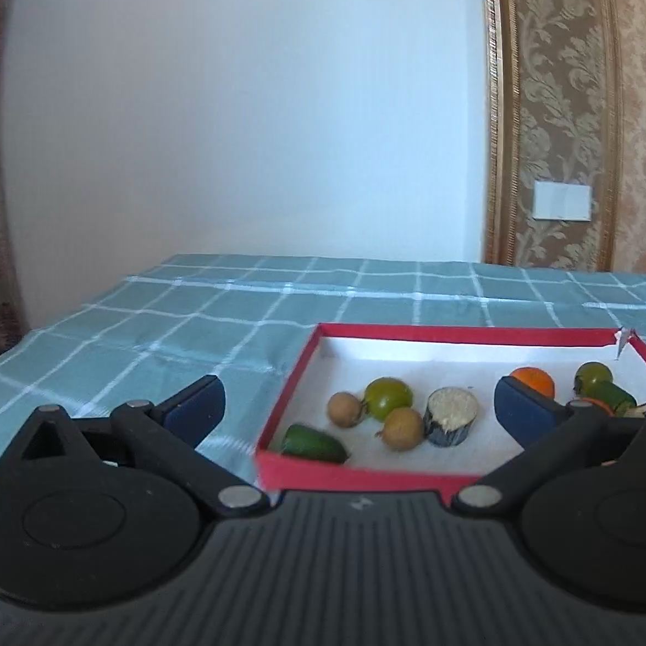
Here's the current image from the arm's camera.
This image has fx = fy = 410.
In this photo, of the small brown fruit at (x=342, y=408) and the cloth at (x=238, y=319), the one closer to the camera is the small brown fruit.
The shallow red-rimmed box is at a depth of 37.3 centimetres.
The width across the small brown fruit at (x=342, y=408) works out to 2.7 centimetres.
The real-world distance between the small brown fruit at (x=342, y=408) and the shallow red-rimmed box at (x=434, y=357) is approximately 12.7 centimetres.
